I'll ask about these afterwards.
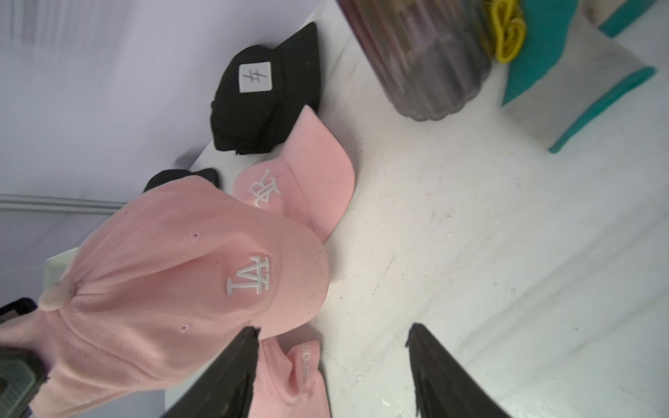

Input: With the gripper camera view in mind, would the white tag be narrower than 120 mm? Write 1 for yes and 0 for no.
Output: 1
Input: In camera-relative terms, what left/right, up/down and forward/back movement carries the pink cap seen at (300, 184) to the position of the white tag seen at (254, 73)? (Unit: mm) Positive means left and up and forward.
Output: (+82, +174, +55)
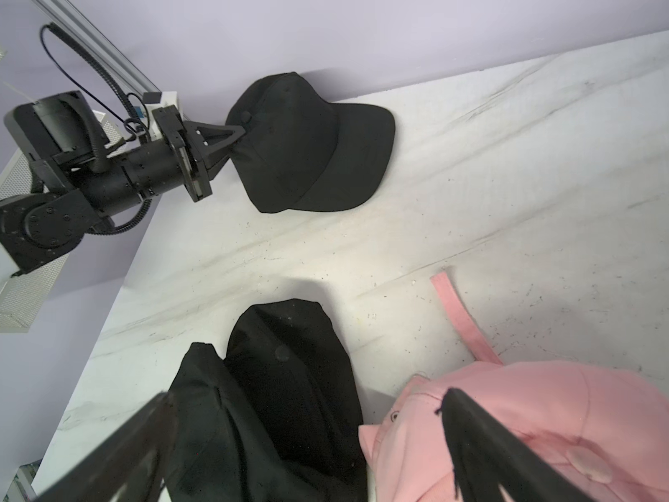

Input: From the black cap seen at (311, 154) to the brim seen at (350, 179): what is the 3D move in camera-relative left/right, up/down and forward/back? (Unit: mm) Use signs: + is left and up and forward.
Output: (-54, -34, -6)
